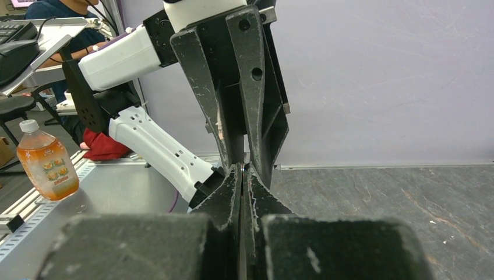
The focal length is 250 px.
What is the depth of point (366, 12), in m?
0.556
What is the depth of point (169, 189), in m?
0.638
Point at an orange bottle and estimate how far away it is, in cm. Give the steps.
Location: (43, 157)
Edges: (24, 120), (64, 196)
Apparent size = √((64 − 24)² + (196 − 120)²) = 86 px
Actual size ≈ 19.6 cm
Distance = focal length × actual size / apparent size = 250 × 19.6 / 86 = 57.0 cm
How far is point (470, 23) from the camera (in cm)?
54.8
